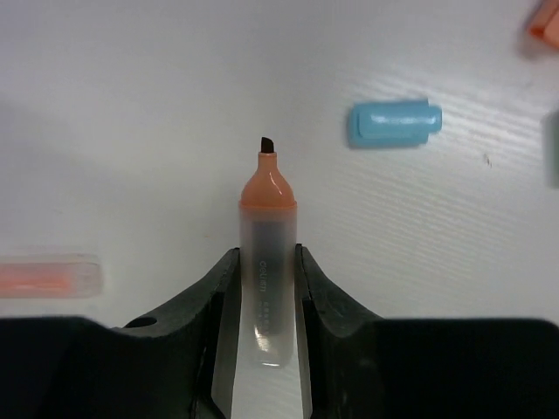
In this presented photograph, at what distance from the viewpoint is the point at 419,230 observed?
0.647ft

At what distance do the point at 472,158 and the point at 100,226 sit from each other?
0.231 m

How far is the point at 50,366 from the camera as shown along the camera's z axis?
0.103 feet

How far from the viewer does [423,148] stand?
0.192m

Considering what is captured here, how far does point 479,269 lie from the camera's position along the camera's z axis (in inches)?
7.66

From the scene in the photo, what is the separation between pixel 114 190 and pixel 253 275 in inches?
5.16

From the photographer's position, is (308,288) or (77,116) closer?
(308,288)

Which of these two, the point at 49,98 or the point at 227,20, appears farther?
the point at 49,98

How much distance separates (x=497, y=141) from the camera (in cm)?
18.6

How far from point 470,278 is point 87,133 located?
0.822ft

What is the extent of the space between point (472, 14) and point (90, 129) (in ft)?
0.766

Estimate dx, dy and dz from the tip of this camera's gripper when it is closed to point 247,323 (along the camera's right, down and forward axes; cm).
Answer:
(-1.0, 3.0, 0.2)

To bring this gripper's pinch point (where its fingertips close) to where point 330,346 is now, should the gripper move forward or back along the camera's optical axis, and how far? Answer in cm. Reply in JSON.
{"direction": "back", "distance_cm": 10.6}

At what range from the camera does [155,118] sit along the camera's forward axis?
0.213 meters

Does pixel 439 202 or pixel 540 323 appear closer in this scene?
pixel 540 323

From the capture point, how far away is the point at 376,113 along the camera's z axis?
0.586 feet

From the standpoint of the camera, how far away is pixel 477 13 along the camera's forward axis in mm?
180

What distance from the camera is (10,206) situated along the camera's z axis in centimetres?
23.5

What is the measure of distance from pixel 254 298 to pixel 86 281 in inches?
5.76

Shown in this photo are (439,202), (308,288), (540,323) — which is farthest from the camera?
(439,202)

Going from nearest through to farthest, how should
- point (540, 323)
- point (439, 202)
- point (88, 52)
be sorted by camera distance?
point (540, 323), point (439, 202), point (88, 52)

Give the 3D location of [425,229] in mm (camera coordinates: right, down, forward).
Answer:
(83, 10, 196)

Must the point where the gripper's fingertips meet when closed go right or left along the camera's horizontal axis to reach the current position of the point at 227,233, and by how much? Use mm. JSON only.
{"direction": "left", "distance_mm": 28}

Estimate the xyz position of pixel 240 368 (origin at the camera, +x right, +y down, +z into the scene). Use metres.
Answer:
(-0.026, 0.102, 0.223)

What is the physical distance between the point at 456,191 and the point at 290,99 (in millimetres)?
107

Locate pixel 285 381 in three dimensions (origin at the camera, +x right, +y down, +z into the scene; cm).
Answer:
(0.3, 10.8, 21.9)

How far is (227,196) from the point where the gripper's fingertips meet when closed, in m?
0.074
